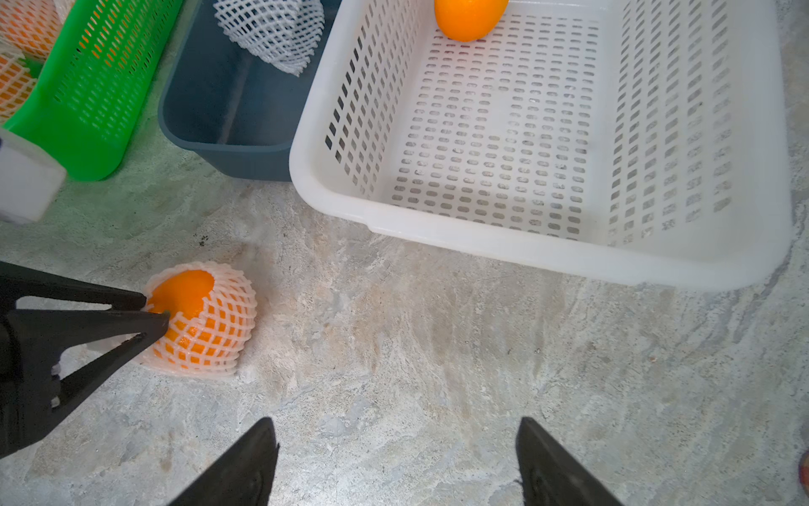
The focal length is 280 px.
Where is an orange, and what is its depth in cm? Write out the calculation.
Pixel: (467, 20)
Opposite edges: (436, 20), (499, 20)
Span in pixels = 499 - 436 = 63 px
True span: about 6.3 cm
Depth = focal length * true span / span in pixels = 280 * 6.3 / 63 = 28.0 cm
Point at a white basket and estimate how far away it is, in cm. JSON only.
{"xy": [596, 129], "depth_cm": 26.9}
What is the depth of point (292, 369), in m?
0.253
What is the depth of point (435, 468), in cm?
22.0
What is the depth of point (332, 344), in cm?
25.4
